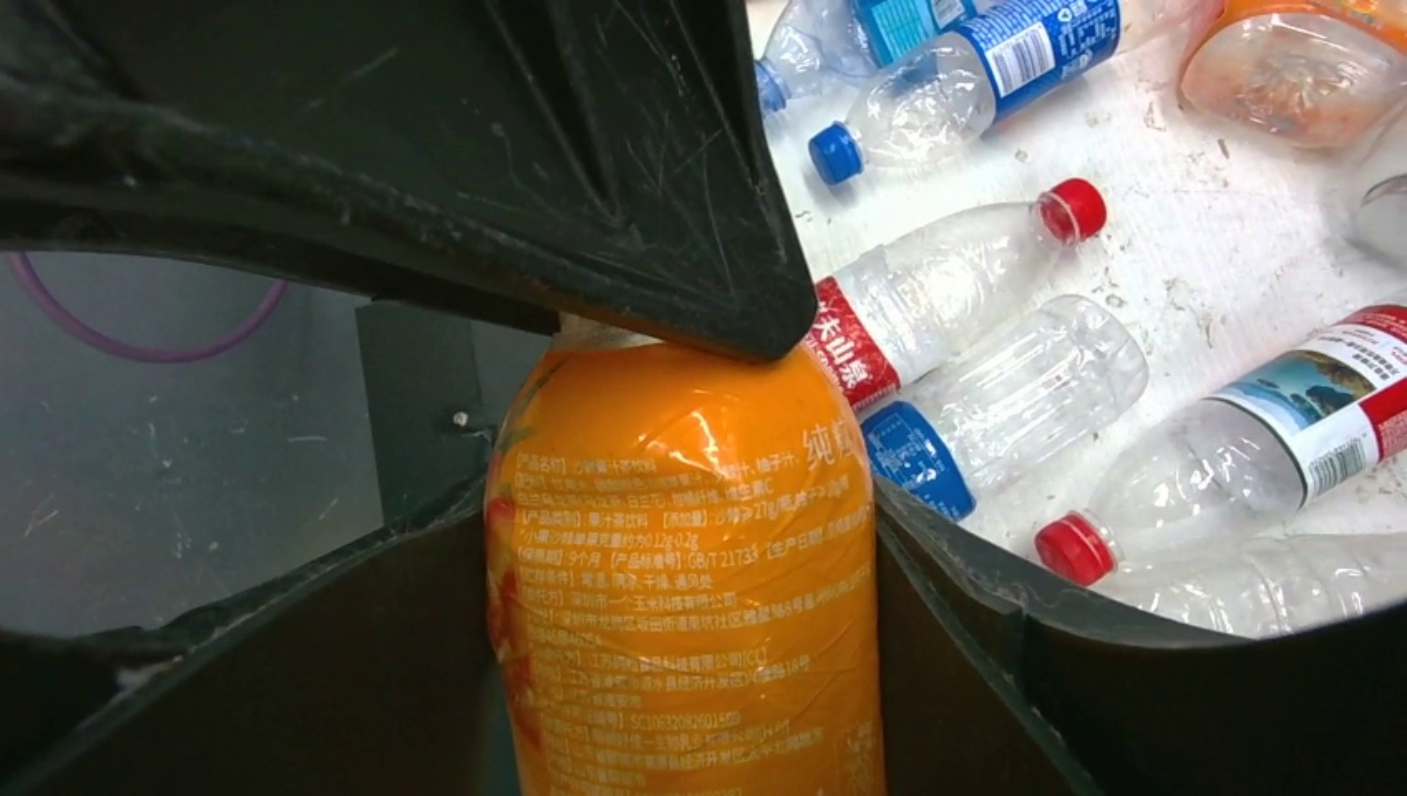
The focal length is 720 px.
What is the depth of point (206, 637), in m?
0.062
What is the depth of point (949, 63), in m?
0.387
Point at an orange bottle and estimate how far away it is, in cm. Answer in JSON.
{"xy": [681, 513], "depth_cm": 9.0}
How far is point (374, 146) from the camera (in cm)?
6.0
